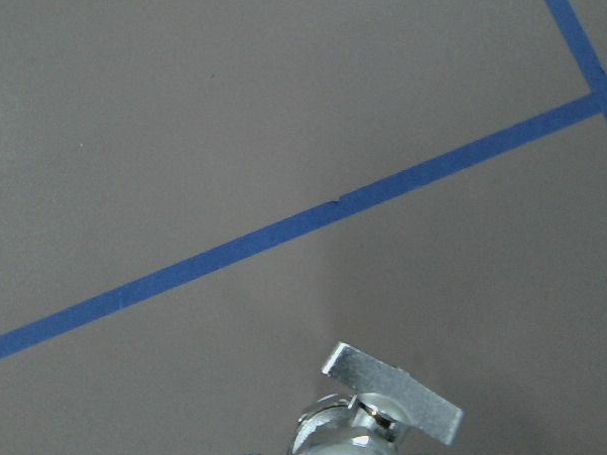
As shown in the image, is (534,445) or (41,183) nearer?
(534,445)

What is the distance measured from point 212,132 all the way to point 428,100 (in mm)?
103

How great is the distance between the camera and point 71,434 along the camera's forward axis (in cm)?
21.2

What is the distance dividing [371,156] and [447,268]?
0.202ft

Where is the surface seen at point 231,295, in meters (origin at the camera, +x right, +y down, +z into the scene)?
(-0.033, 0.031, 0.215)

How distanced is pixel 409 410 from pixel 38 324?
0.559 feet

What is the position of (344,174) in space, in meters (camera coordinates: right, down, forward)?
(0.019, -0.025, 0.218)

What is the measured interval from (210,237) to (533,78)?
0.168m

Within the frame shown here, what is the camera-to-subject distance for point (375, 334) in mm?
210

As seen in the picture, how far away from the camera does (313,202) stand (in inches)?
8.54

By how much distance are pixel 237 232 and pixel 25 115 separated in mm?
120

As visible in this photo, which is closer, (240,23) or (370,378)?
(370,378)

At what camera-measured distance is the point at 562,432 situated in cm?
20.2

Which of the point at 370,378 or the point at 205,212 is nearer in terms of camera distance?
the point at 370,378

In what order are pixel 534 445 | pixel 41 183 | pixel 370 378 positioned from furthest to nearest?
pixel 41 183 > pixel 534 445 > pixel 370 378

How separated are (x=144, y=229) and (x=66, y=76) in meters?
0.087

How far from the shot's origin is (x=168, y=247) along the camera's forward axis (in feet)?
0.715

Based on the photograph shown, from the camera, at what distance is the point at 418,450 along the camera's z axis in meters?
0.204

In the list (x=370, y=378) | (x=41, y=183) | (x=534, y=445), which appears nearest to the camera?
(x=370, y=378)

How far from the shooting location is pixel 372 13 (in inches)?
8.84

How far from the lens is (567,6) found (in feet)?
0.724

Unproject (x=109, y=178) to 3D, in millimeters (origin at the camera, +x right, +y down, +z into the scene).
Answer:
(-92, -23, 222)

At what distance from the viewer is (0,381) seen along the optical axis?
21.5 cm
